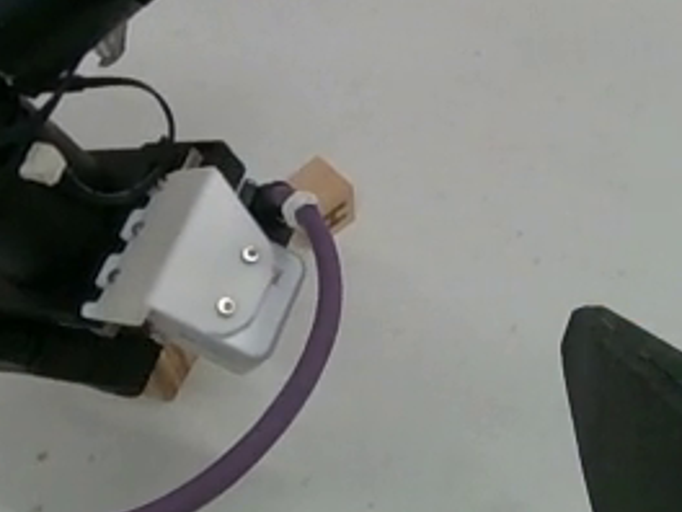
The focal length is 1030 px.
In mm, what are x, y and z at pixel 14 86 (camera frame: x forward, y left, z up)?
(318, 104, 54)

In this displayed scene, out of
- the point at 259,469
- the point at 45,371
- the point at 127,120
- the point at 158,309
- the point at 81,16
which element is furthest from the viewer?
the point at 127,120

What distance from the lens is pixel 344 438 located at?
0.490 m

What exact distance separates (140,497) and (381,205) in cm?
20.1

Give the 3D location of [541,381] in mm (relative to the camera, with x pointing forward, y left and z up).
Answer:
(501, -96, -60)

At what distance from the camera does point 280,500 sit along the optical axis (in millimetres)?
475

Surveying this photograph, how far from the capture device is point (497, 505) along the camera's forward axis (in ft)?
1.534

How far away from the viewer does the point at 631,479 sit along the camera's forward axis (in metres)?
0.121

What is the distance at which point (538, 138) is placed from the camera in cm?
58.6

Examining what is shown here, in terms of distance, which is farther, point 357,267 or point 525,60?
point 525,60

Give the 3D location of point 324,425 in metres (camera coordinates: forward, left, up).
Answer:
(0.494, 0.008, -0.080)

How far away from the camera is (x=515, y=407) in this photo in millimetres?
494

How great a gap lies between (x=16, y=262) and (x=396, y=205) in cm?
25.4

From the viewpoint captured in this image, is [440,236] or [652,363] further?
[440,236]

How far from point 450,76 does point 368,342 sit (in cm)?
18.9

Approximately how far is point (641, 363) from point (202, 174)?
237 mm

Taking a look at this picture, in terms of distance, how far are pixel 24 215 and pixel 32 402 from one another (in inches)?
7.48

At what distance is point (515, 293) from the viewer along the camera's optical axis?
52.9 cm

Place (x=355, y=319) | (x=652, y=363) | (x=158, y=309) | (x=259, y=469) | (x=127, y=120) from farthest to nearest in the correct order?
(x=127, y=120) > (x=355, y=319) > (x=259, y=469) > (x=158, y=309) > (x=652, y=363)

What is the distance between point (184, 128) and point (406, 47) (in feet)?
0.483

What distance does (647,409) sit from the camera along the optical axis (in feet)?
0.378

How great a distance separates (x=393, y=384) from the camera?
505 millimetres
